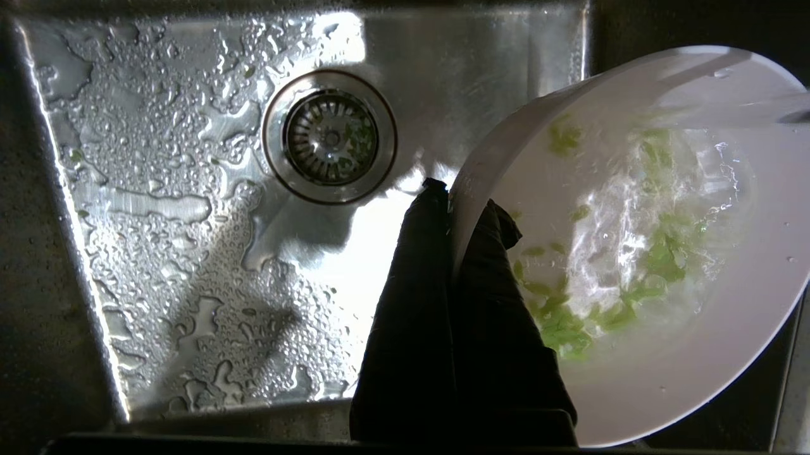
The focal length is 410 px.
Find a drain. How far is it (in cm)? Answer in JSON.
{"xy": [330, 136], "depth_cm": 38.0}
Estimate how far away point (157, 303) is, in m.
0.406
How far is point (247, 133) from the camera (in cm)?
36.8
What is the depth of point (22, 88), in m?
0.328
